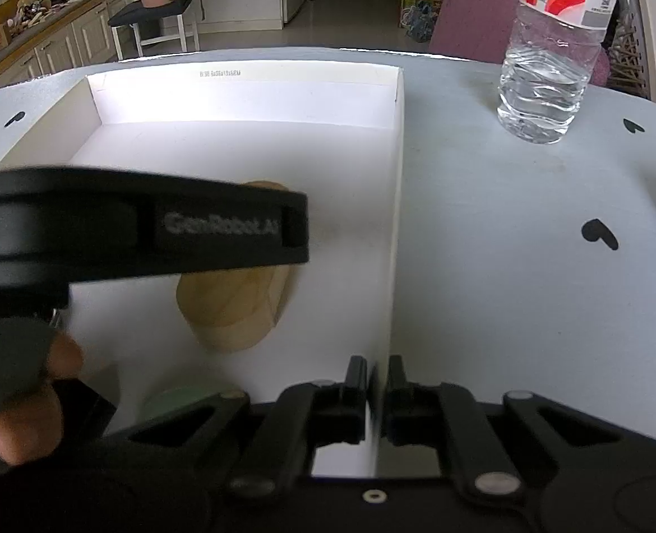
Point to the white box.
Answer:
(389,231)

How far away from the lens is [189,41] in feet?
6.76

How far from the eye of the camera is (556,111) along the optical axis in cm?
26.3

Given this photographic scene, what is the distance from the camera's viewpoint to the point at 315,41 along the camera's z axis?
2.23 m

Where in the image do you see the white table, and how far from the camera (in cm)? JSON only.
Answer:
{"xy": [537, 265], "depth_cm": 21.4}

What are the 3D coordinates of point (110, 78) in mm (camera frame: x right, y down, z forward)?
(-187, -154, 290)

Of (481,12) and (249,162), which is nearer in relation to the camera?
(249,162)

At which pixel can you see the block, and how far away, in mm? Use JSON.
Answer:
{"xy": [235, 315], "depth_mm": 172}

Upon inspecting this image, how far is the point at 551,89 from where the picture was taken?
251 mm

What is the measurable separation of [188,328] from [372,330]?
0.09 m

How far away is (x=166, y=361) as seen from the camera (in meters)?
0.18

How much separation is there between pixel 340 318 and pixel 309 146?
0.455 ft

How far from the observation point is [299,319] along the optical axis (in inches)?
7.76

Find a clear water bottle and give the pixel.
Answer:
(554, 19)

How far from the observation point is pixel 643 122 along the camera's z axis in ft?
1.06

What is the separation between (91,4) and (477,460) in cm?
278.8

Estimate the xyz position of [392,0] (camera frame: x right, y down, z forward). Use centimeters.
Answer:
(46.1, -214.7, 284.7)

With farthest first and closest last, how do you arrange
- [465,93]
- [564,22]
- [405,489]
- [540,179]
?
[465,93]
[540,179]
[564,22]
[405,489]

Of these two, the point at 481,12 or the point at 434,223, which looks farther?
the point at 481,12

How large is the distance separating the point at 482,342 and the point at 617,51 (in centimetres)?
64.0

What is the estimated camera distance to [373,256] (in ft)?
0.72
